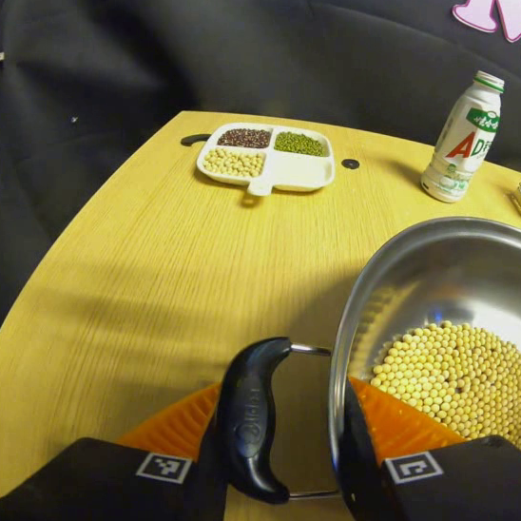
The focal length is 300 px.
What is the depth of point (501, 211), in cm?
37.9
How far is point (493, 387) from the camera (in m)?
0.166
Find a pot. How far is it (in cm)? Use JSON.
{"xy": [461, 269], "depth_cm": 20.3}
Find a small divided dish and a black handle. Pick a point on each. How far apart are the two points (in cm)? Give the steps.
Small divided dish: at (292, 172), depth ~ 32.7 cm
Black handle: at (245, 419), depth ~ 8.8 cm
Offset in the image plane ~ 16.2 cm
Depth offset = 32.7 - 8.8 = 23.9 cm
Straight-line distance = sqrt(offset in the image plane**2 + depth offset**2) = sqrt(16.2**2 + 23.9**2) = 28.9 cm
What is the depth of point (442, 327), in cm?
20.8
